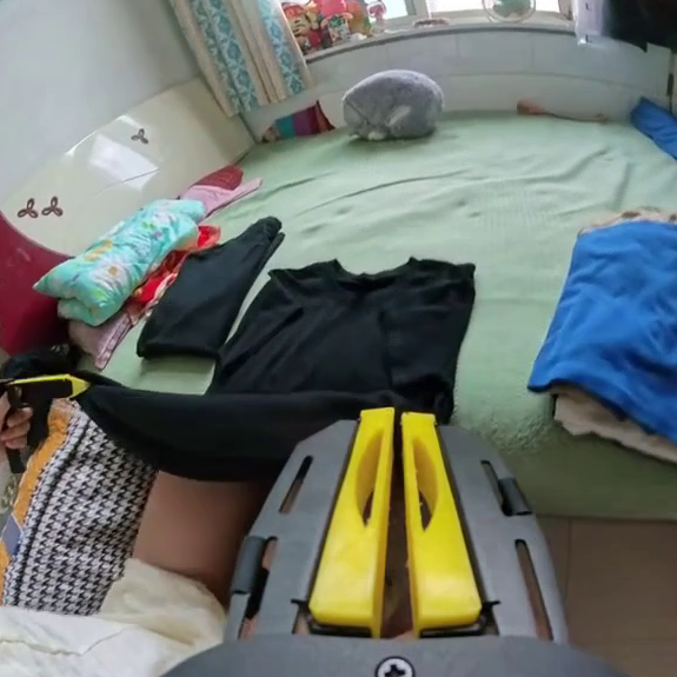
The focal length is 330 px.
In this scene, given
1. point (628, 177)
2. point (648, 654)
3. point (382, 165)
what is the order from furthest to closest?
point (382, 165) > point (628, 177) > point (648, 654)

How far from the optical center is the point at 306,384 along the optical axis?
1.561ft

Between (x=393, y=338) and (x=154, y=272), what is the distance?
793mm

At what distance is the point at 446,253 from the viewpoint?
569 mm

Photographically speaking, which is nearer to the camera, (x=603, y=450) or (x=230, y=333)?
(x=603, y=450)

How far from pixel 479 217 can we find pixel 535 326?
32.2 centimetres

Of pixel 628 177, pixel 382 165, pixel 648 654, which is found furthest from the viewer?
pixel 382 165

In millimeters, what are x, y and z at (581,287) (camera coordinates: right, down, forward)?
(274, -75, 316)

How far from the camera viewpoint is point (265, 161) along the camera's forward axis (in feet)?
5.010

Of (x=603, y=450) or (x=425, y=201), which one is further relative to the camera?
(x=425, y=201)

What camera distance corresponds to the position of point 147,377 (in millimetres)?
694

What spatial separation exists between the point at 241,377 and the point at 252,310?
151mm

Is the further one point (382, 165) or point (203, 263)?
point (382, 165)

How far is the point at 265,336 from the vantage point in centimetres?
58.0

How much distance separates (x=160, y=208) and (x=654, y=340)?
1.259 meters

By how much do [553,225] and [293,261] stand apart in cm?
53.2

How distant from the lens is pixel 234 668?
37 mm

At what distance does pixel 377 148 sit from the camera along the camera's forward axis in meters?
1.168

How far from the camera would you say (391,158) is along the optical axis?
1.045 meters

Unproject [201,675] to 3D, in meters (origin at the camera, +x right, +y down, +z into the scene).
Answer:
(-0.029, 0.055, 0.035)

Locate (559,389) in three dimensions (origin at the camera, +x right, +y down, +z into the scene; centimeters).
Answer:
(21.2, 4.0, 26.7)

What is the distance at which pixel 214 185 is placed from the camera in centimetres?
132.0

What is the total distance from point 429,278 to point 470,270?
0.223 ft
